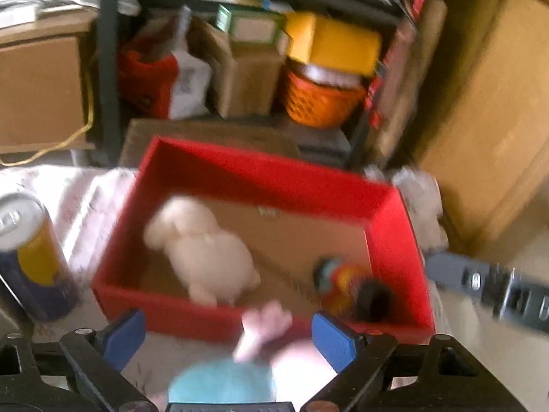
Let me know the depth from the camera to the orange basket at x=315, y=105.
Somewhere near 70.4 centimetres.

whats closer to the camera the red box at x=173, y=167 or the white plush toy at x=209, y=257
The white plush toy is in front.

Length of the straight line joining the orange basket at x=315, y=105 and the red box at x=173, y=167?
They're about 51.7 centimetres apart.

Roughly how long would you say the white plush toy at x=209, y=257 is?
10.1 centimetres end to end.

